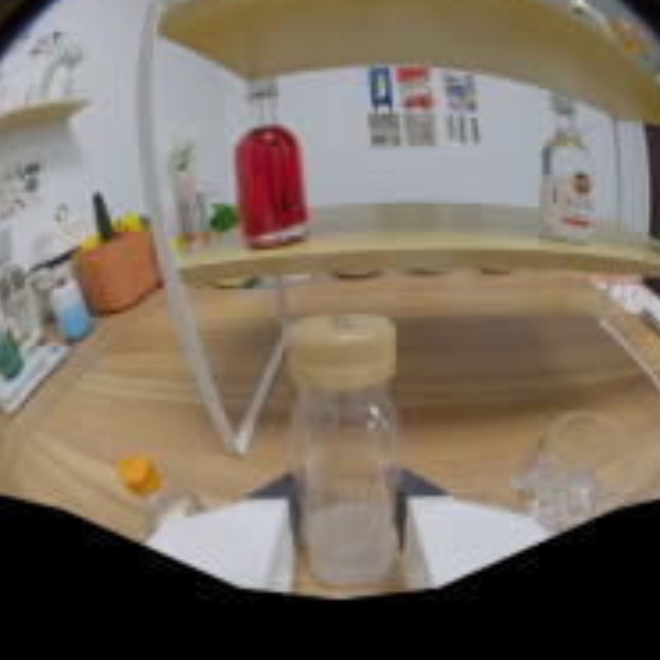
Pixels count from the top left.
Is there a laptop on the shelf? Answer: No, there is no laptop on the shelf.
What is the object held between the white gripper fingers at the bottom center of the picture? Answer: It is a clear bottle with a wide beige cap.
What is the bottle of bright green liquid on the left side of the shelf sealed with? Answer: The liquid in that bottle is red, not green, and the bottle is closed with a stopper or cap at the top.
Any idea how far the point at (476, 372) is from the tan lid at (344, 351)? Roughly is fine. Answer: 263mm.
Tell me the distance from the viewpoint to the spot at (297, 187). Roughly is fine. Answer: 156mm.
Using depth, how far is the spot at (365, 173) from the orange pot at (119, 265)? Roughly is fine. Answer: 1626mm.
